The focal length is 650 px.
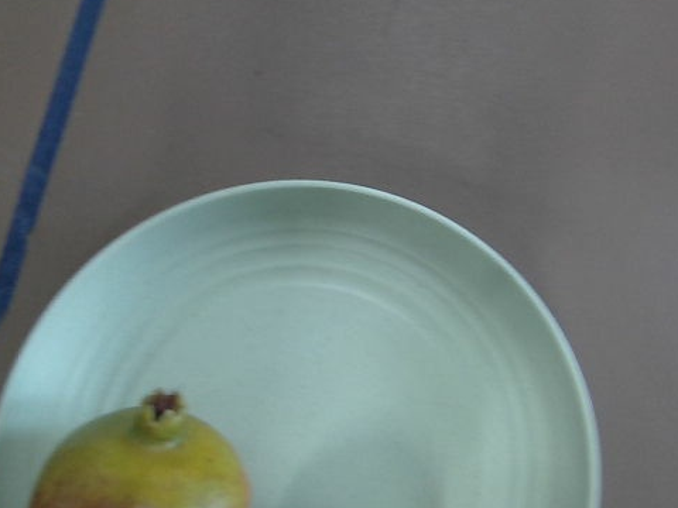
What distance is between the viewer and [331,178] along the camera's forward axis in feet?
0.92

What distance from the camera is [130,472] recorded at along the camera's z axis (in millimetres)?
202

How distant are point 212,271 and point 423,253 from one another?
0.09 metres

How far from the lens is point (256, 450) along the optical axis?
26.7cm

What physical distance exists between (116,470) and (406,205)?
14.0 centimetres

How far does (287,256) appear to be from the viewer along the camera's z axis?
270 mm

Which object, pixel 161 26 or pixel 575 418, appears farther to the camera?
pixel 161 26

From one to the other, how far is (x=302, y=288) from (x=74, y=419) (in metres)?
0.11

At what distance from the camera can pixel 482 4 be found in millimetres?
288

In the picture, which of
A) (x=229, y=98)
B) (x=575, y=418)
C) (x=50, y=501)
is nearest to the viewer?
(x=50, y=501)

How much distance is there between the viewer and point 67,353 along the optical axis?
0.25 meters

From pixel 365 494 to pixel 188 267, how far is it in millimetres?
118

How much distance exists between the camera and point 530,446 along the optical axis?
26.3 centimetres

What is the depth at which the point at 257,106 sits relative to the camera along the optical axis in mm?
282

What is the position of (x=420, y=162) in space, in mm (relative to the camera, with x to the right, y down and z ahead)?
(35, -39, 283)

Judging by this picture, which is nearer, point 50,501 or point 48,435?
point 50,501

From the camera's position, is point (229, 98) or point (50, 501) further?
point (229, 98)

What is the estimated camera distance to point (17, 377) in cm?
23.9

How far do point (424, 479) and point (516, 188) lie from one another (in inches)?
5.08

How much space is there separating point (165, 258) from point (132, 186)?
0.04m

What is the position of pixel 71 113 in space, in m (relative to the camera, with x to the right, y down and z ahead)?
(-0.114, -0.060, 0.278)

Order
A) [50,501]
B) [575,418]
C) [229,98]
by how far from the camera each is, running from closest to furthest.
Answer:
[50,501], [575,418], [229,98]

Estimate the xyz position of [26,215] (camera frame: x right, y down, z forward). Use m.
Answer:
(-0.132, -0.016, 0.274)
